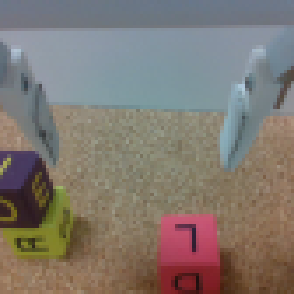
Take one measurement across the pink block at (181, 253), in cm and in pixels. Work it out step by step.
True span ~ 3.2 cm
Edges: (159, 253), (218, 253)
Apparent span = 218 - 159 = 59 px
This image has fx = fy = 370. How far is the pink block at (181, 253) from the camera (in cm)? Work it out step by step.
Distance from the camera = focal length * true span / apparent span = 370 * 3.2 / 59 = 20.1 cm
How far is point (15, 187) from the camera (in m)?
0.205
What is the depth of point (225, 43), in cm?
35.7
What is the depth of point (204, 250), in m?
0.203
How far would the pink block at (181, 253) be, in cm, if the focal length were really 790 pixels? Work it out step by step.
Distance from the camera = focal length * true span / apparent span = 790 * 3.2 / 59 = 42.8 cm
